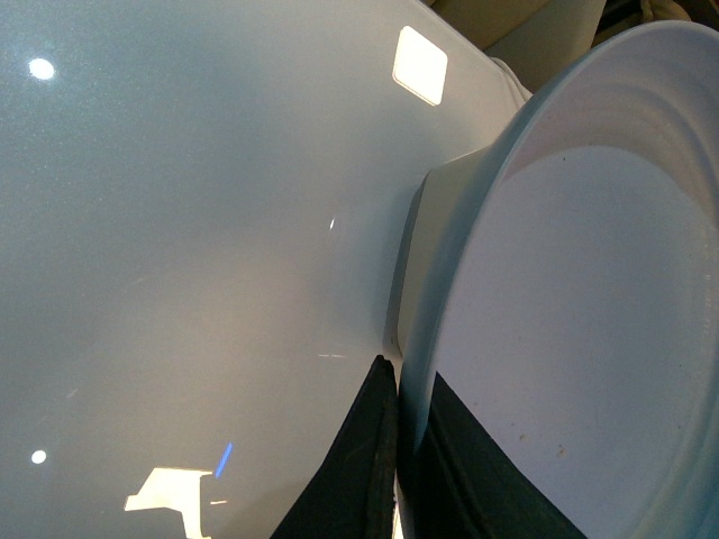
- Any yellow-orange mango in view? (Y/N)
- N
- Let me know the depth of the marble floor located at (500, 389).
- No marble floor in view, so I can't say.
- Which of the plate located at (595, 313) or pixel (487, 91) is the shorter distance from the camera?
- The plate located at (595, 313)
